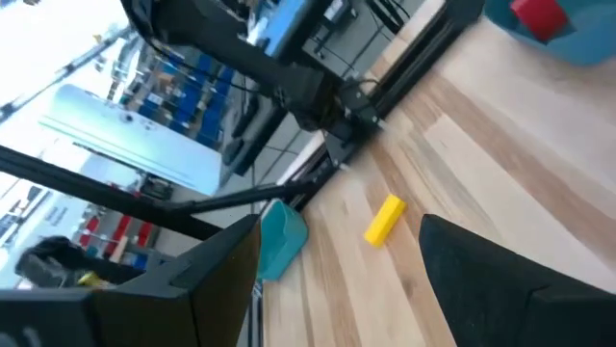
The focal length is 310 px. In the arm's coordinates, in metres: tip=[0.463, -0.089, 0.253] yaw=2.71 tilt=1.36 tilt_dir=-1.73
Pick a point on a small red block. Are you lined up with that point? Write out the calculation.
Small red block: pixel (542, 17)
Spot straight below the gripper: below the image
Gap right in the image: about 0.146 m
Gap up in the image: about 0.297 m
Image right, in the arm's axes = (cos(yaw), sin(yaw)) = (cos(2.71), sin(2.71)) = (-0.908, 0.418)
Image up, in the arm's axes = (-sin(yaw), cos(yaw)) = (-0.418, -0.908)
Move = gap right * image right + gap up * image up = 0.146 * (-0.908, 0.418) + 0.297 * (-0.418, -0.908) = (-0.257, -0.209) m
Goal = tip + move = (0.463, -0.089) + (-0.257, -0.209) = (0.206, -0.298) m
Length of the move = sqrt((-0.257)^2 + (-0.209)^2) = 0.331 m
Lined up (within 0.02 m)? 0.331 >= 0.02, so no
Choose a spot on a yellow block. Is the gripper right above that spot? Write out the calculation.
Yellow block: pixel (392, 208)
Spot straight below the gripper: below the image
Gap right in the image: about -0.121 m
Gap up in the image: about 0.232 m
Image right, in the arm's axes = (cos(yaw), sin(yaw)) = (cos(2.71), sin(2.71)) = (-0.908, 0.418)
Image up, in the arm's axes = (-sin(yaw), cos(yaw)) = (-0.418, -0.908)
Move = gap right * image right + gap up * image up = -0.121 * (-0.908, 0.418) + 0.232 * (-0.418, -0.908) = (0.013, -0.261) m
Goal = tip + move = (0.463, -0.089) + (0.013, -0.261) = (0.476, -0.350) m
Length of the move = sqrt(0.013^2 + (-0.261)^2) = 0.261 m
Lined up (within 0.02 m)? 0.261 >= 0.02, so no
